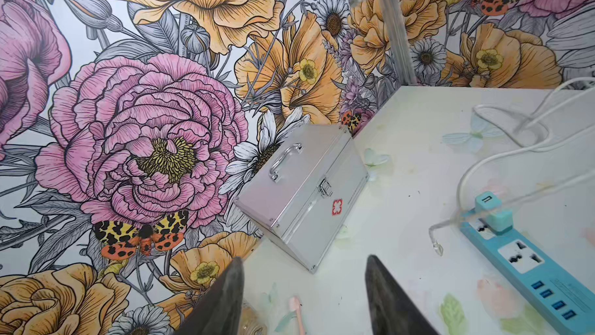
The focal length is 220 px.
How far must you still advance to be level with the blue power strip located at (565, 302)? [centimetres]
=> 8.8 cm
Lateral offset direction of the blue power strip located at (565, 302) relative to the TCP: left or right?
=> right
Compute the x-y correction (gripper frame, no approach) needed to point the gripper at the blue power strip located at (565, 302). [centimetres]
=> right by 29.8 cm / down by 17.8 cm
